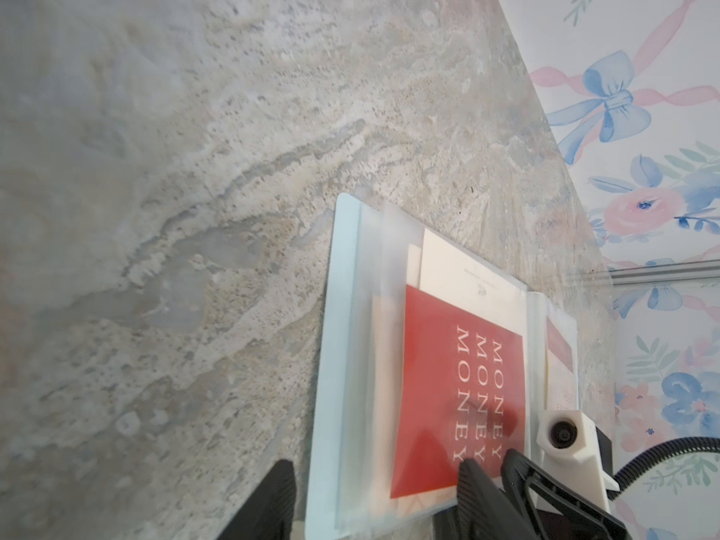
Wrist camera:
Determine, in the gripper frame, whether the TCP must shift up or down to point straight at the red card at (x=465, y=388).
Down.
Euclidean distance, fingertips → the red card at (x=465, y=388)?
~11.3cm.
